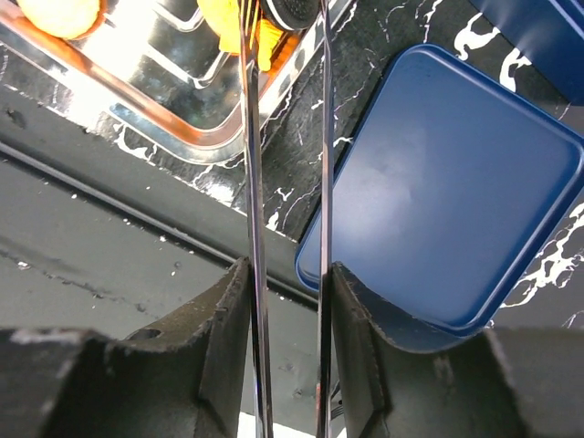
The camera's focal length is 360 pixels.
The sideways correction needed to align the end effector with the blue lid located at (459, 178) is 126 millimetres to the right.
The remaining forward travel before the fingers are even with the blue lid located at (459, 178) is 117 millimetres.
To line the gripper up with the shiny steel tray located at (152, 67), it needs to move 84 millimetres to the left.
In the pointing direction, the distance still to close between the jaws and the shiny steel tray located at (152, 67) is 128 millimetres.
